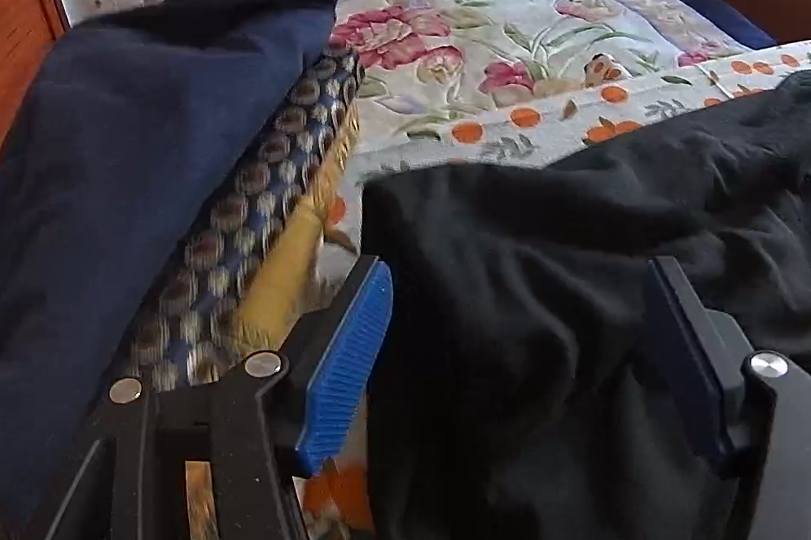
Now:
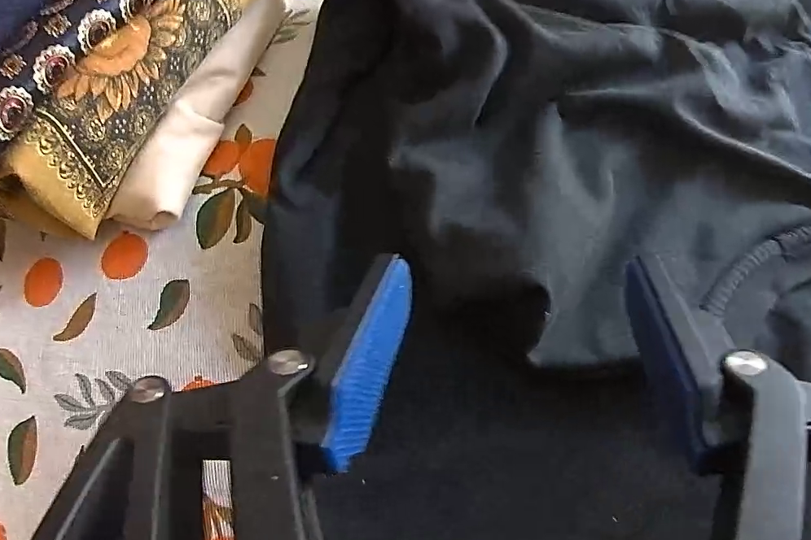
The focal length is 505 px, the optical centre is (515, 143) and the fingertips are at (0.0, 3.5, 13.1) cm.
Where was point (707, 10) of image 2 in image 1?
[760, 171]
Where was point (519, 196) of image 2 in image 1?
[620, 518]
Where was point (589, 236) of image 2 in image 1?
[687, 527]
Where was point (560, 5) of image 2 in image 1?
[614, 242]
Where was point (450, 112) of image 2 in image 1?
[535, 426]
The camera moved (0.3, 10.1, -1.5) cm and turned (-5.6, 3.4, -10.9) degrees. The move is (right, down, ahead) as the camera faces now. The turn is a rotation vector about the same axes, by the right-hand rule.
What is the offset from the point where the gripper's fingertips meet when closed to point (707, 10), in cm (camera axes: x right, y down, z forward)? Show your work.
Same point in image 1: (760, 171)
Lens distortion: too large to triangulate
Depth ≈ 29.2 cm
Right of the camera ≈ 12.1 cm
Down from the camera ≈ -8.3 cm
From the fingertips = (right, down, depth) − fingertips = (12.1, -8.3, 29.2) − (0.0, 3.5, 13.1) = (12.1, -11.8, 16.1) cm
If I closed now, would that point be between the fingertips? no
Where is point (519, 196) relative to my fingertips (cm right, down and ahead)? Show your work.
Same point in image 1: (620, 518)
Lens distortion: too large to triangulate
Depth ≈ 18.5 cm
Right of the camera = (x − centre x) × depth / focal length = (519 − 515) × 18.5 / 505 = 0.1 cm
Down from the camera = (y − centre y) × depth / focal length = (196 − 143) × 18.5 / 505 = 1.9 cm
From the fingertips = (right, down, depth) − fingertips = (0.1, 1.9, 18.5) − (0.0, 3.5, 13.1) = (0.1, -1.6, 5.4) cm
If I closed now, would that point be between the fingertips? no
